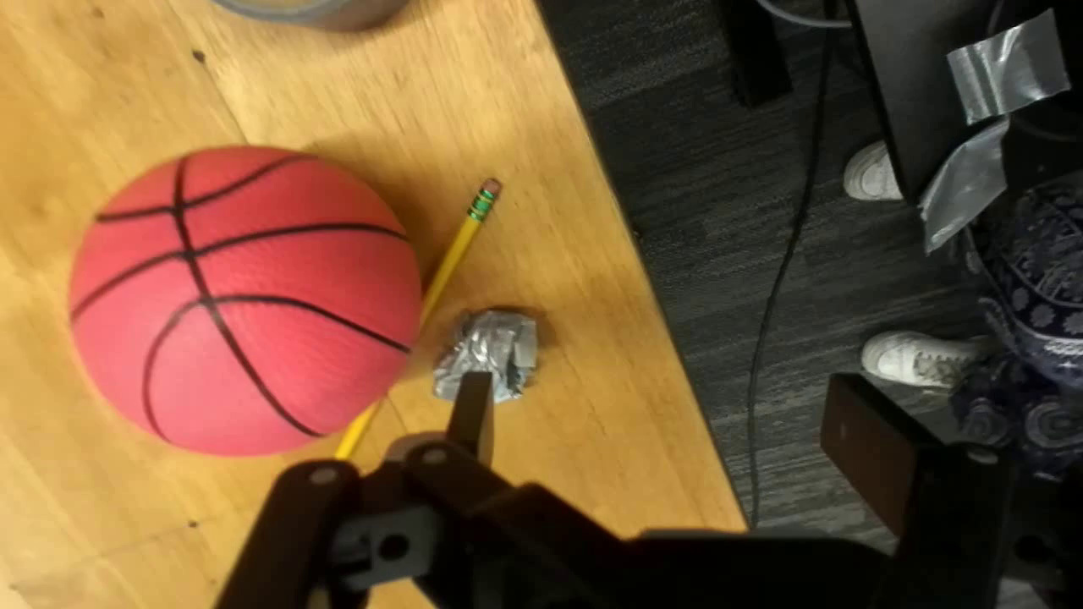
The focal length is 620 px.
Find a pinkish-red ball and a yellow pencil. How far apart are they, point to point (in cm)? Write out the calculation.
Pinkish-red ball: pixel (246, 304), depth: about 19.3 cm
Yellow pencil: pixel (457, 250), depth: about 27.9 cm
Offset across the image: about 5.9 cm
Depth offset = 27.9 - 19.3 = 8.6 cm
Distance = sqrt(offset across the image^2 + depth offset^2) = sqrt(5.9^2 + 8.6^2) = 10.4 cm
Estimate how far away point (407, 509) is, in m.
0.111
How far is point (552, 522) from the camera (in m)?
0.090
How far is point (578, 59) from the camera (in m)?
1.070
